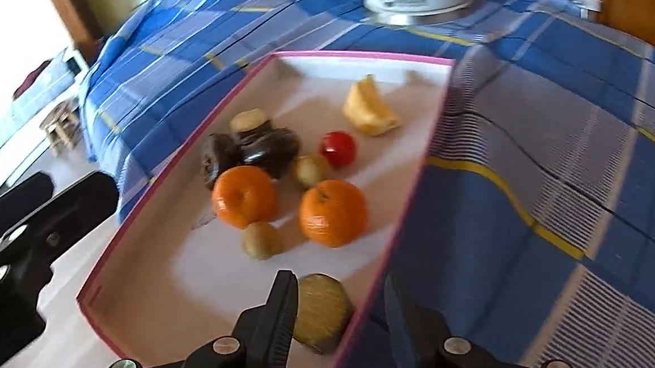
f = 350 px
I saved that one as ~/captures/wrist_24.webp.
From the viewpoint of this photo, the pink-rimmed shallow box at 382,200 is 224 mm away.
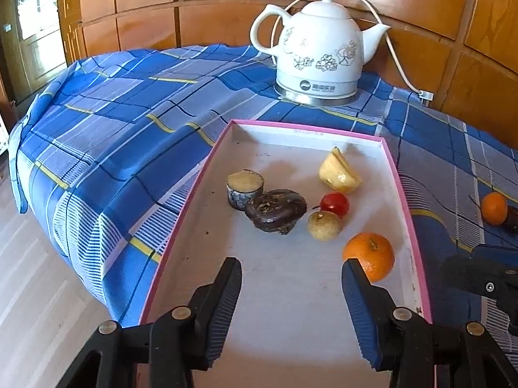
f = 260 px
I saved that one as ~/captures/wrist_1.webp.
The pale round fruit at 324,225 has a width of 28 mm.
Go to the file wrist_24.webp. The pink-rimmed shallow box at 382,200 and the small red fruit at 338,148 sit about 47 mm from each other.
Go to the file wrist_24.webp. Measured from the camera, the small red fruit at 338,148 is 237 mm away.
